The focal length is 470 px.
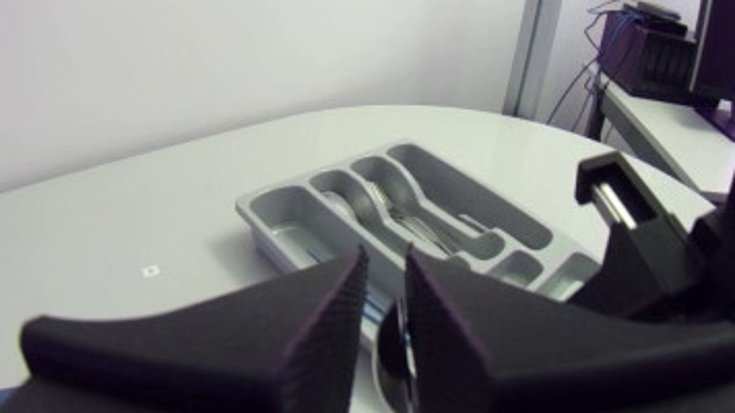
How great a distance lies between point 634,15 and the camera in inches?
42.44

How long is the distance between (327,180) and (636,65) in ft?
3.22

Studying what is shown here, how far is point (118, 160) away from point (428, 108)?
0.59m

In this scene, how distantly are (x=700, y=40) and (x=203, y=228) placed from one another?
1.11m

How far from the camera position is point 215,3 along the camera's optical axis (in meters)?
0.65

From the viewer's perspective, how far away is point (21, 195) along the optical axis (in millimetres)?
545

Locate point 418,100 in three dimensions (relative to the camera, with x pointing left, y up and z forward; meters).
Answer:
(-0.117, 0.244, 1.056)

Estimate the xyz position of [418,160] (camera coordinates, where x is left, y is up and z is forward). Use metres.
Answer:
(-0.071, 0.065, 0.651)

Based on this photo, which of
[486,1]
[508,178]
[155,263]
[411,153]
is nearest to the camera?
[155,263]

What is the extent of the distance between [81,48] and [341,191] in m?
0.42

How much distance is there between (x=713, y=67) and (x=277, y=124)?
40.03 inches

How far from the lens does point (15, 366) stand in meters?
0.34

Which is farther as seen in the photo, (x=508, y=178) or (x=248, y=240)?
(x=508, y=178)

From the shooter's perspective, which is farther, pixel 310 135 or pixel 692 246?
pixel 310 135

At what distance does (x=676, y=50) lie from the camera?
1.03 m

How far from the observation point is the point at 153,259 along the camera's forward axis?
49.7 cm

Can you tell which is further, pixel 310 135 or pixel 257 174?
pixel 310 135

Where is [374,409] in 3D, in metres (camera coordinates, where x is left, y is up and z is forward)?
(-0.005, -0.176, 0.377)

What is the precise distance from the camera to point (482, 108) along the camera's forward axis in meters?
1.24

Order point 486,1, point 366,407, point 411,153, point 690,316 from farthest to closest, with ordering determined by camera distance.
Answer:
point 486,1, point 411,153, point 366,407, point 690,316

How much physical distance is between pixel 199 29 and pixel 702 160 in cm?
103.8

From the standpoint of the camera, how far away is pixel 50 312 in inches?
15.84

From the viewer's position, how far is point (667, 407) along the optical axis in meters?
0.04
